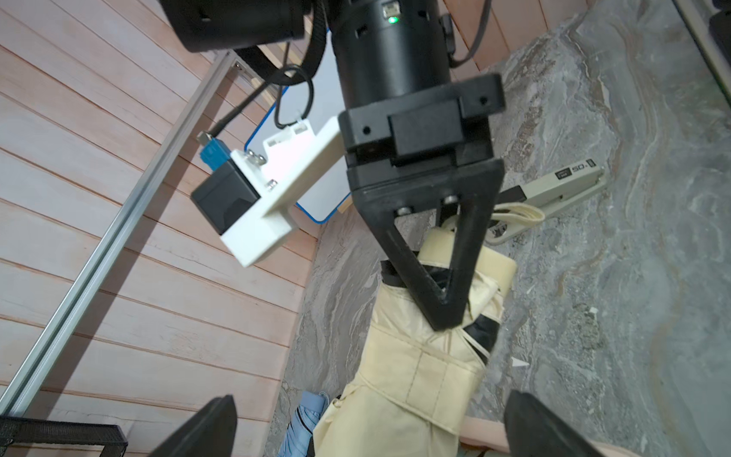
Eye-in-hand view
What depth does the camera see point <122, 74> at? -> 56.3 centimeters
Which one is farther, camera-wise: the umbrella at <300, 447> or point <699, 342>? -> the umbrella at <300, 447>
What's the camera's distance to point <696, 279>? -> 25.4 centimeters
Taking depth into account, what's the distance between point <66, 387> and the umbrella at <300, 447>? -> 35.6 centimeters
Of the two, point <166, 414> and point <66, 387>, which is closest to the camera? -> point <66, 387>
